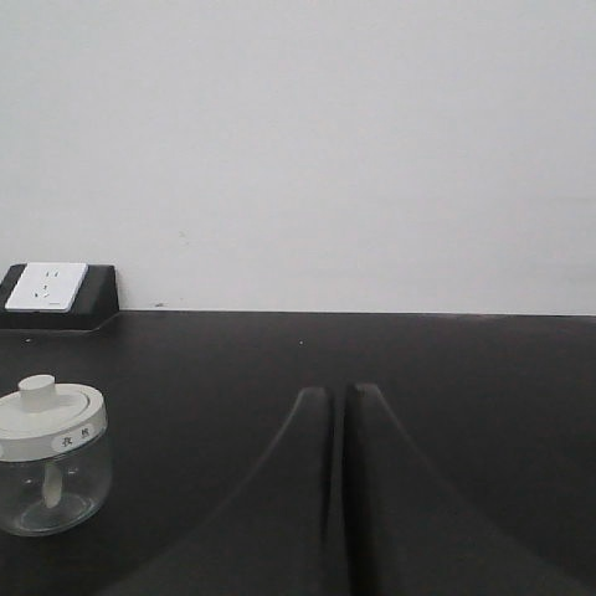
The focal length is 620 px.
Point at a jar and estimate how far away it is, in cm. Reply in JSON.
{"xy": [42, 455], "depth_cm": 38.8}
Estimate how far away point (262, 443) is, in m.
0.527
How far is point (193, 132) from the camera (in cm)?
82.5
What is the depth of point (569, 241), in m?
0.853
